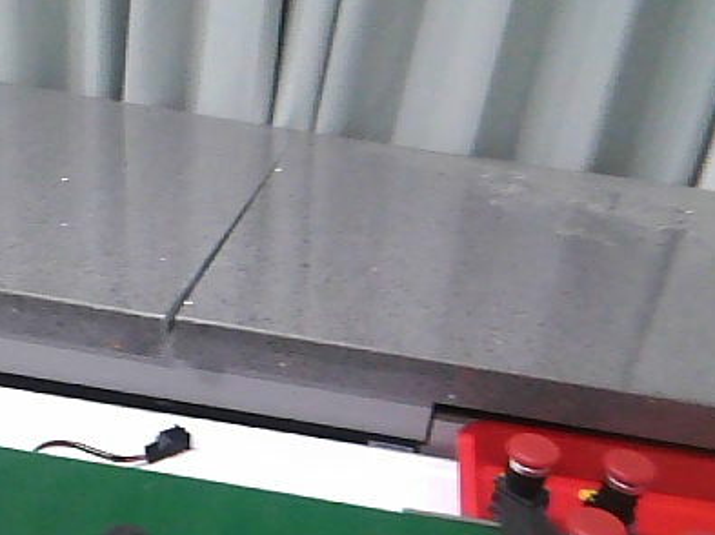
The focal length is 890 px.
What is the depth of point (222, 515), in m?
0.544
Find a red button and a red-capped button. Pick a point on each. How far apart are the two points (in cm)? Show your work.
Red button: pixel (628, 470), depth ≈ 61.6 cm
Red-capped button: pixel (533, 454), depth ≈ 62.6 cm
Difference across the image ≈ 6.3 cm
Depth difference = 62.6 − 61.6 = 1.0 cm
Straight-line distance = √(difference across the image² + depth difference²) = √(6.3² + 1.0²) = 6.4 cm
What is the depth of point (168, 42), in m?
1.285
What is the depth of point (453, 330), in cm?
74.8
